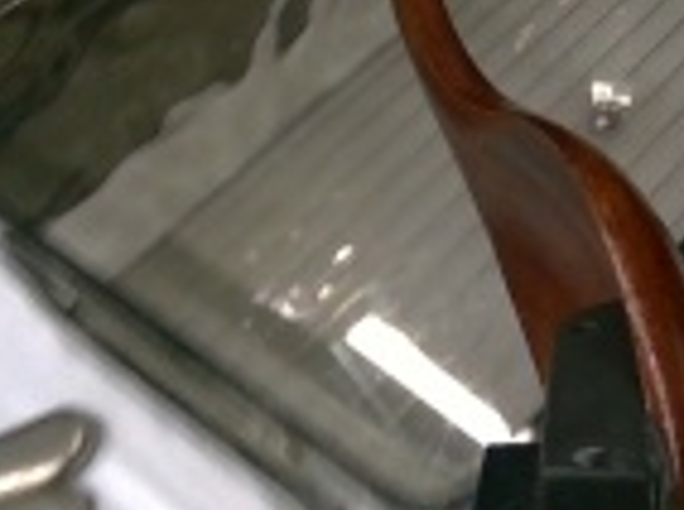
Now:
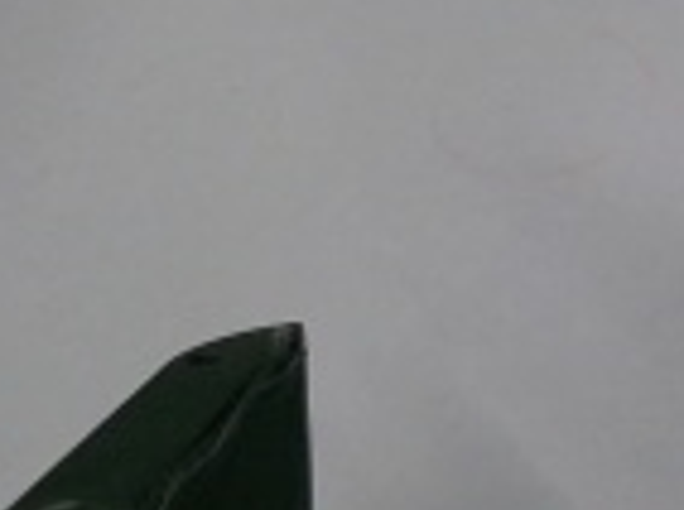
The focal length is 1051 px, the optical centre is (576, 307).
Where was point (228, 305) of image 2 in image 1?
out of view
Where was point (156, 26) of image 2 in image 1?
out of view
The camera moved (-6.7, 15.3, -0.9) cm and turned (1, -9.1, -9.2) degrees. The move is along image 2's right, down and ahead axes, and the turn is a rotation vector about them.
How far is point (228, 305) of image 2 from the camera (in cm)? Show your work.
In image 1: out of view, so can't triangulate
Depth ≈ 16.4 cm
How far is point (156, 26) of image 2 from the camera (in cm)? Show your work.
In image 1: out of view, so can't triangulate
Depth ≈ 21.4 cm
